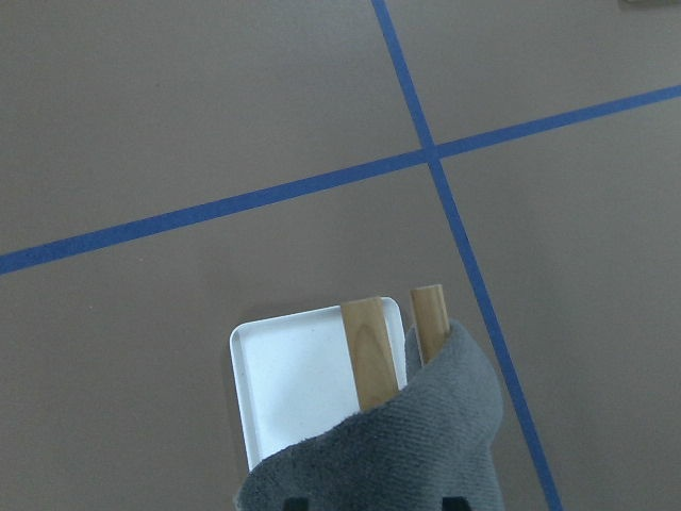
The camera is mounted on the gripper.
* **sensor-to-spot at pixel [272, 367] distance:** 28.8 centimeters
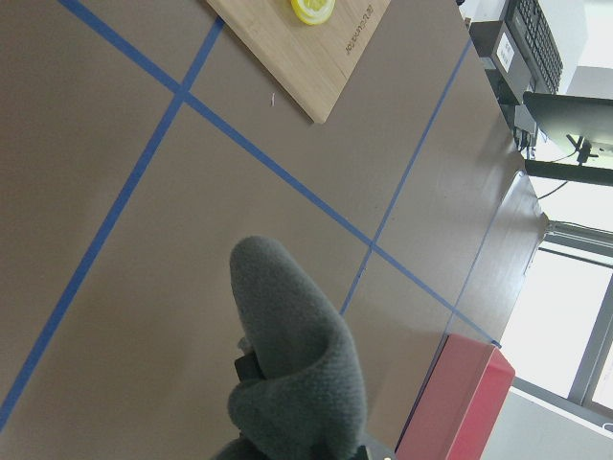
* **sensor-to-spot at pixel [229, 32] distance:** 43.7 centimeters
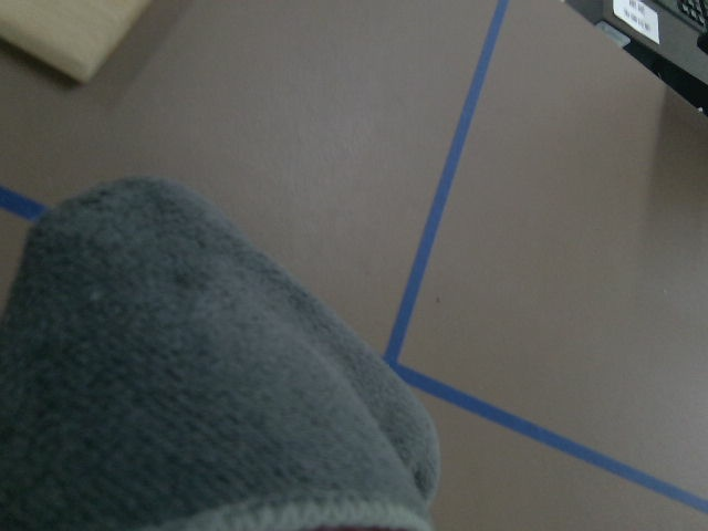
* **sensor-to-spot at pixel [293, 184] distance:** 31.9 centimeters
